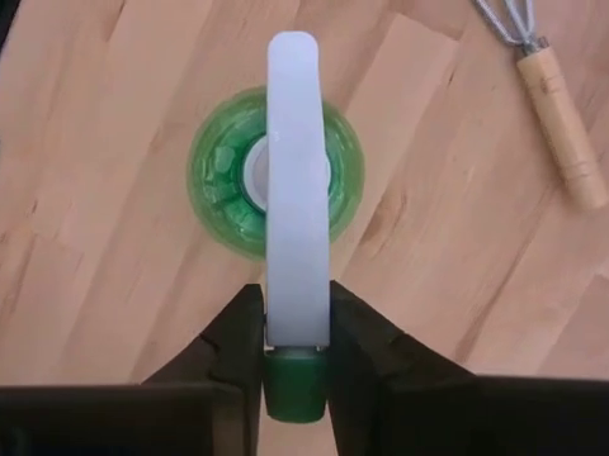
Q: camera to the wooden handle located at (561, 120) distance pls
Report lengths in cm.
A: 22.2
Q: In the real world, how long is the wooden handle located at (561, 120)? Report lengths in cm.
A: 9.2
